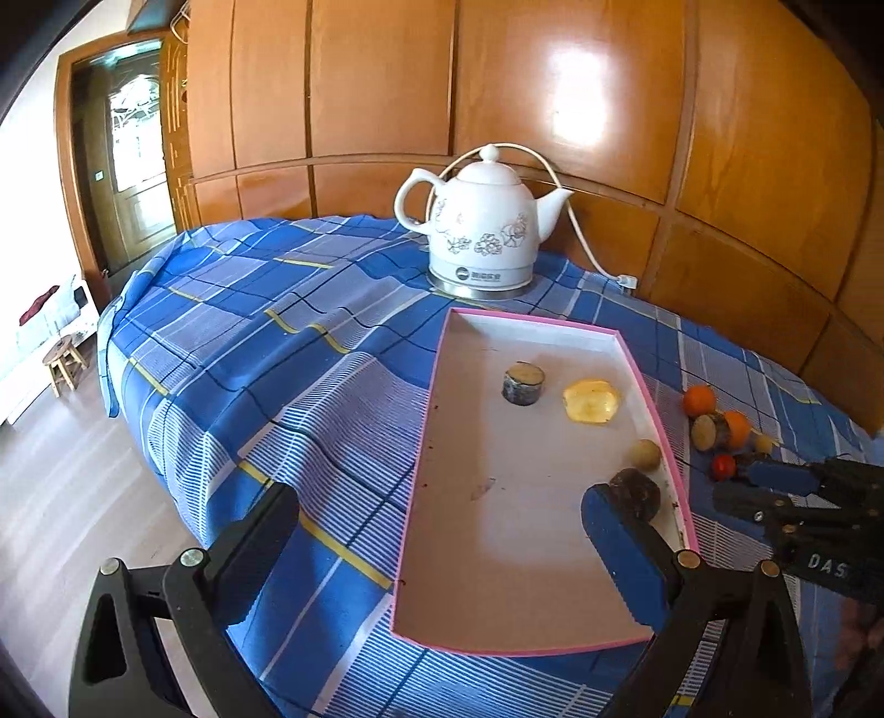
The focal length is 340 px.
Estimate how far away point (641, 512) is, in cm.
18.5
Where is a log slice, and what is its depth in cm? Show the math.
Location: (522, 383)
Edges: (516, 405), (528, 363)
Apparent size = √((528 - 516)² + (405 - 363)²) = 44 px
Physical size ≈ 3.8 cm
Depth = focal length · physical size / apparent size = 340 · 3.8 / 44 = 29.4 cm
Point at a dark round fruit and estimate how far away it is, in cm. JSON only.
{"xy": [636, 489], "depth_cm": 19.7}
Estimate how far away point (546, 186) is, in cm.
47.9
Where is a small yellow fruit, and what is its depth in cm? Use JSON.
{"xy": [645, 454], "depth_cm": 22.8}
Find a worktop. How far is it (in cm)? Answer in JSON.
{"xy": [232, 354], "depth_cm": 31.9}
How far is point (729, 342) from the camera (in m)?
0.409
